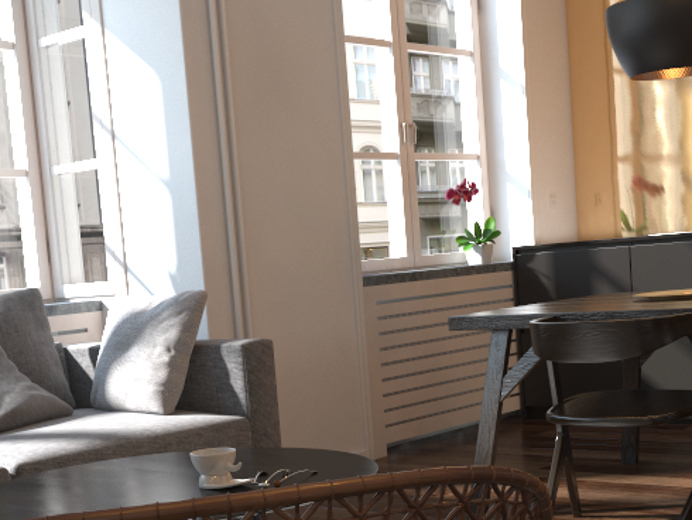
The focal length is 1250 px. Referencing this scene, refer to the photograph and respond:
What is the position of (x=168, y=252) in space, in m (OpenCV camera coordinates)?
(-0.70, -0.03, 4.91)

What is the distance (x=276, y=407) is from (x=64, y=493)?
1.80m

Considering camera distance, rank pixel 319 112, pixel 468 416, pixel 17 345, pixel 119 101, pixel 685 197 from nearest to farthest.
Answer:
pixel 17 345, pixel 119 101, pixel 319 112, pixel 468 416, pixel 685 197

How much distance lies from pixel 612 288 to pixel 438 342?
0.89m

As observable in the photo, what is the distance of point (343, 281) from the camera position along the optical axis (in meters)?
5.43

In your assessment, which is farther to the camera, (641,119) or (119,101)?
(641,119)

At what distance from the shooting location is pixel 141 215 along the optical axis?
500 cm

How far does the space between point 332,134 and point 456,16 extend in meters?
23.8

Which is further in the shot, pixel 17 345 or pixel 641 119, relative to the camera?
pixel 641 119

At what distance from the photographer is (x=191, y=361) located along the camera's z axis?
429 centimetres

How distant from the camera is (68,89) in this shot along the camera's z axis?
5163 centimetres

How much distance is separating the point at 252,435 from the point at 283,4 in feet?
6.41

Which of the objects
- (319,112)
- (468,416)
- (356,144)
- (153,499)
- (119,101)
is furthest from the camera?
(356,144)

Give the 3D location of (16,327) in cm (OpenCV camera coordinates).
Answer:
(-119, 24, 445)

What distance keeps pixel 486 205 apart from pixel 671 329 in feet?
10.7

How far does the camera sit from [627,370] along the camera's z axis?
4884 mm

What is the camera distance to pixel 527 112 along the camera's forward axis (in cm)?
661

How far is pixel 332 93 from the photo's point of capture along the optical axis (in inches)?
214

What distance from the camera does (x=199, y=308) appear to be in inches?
167

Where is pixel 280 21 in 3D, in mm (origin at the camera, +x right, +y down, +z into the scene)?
(-271, -958, 5218)

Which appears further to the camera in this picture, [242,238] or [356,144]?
[356,144]

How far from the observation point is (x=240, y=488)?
238 cm

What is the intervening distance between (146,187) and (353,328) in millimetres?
1123
